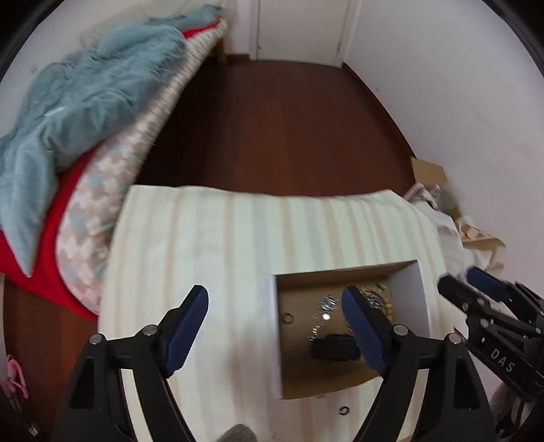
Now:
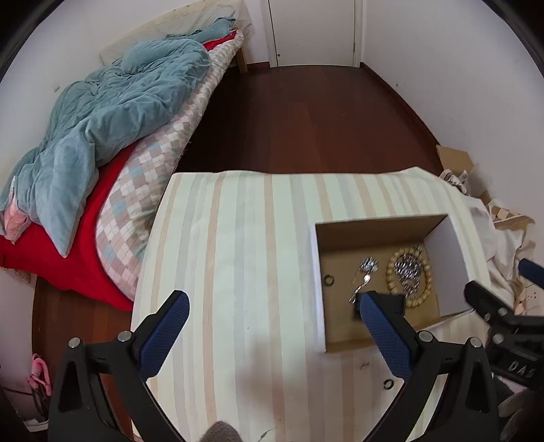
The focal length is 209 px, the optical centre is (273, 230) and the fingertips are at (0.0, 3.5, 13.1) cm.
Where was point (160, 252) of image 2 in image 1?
[119, 276]
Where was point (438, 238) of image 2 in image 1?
[403, 280]
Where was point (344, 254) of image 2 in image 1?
[304, 292]
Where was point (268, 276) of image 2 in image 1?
[226, 312]
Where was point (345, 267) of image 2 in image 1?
[305, 304]
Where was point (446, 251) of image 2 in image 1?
[410, 295]
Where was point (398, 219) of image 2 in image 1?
[363, 268]
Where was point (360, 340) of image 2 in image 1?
[318, 381]
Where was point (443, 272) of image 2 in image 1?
[404, 314]
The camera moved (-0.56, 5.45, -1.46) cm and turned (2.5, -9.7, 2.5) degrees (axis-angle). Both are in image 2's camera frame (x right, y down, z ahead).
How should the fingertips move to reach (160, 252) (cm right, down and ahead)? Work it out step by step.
In image 1: (119, 276)
Lens distortion: too large to triangulate
Depth ≈ 28.2 cm
Right of the camera ≈ -17.2 cm
Down from the camera ≈ 3.3 cm
Offset = (right, down, depth) − fingertips = (-17.2, 3.3, 28.2) − (0.0, 3.5, 13.1) = (-17.2, -0.2, 15.1) cm
Would the fingertips close on that exact spot? no
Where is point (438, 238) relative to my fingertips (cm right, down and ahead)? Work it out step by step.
In image 1: (403, 280)
Lens distortion: too large to triangulate
Depth ≈ 20.7 cm
Right of the camera ≈ 21.2 cm
Down from the camera ≈ 1.0 cm
Offset = (right, down, depth) − fingertips = (21.2, 1.0, 20.7) − (0.0, 3.5, 13.1) = (21.2, -2.5, 7.6) cm
Would the fingertips close on that exact spot? no
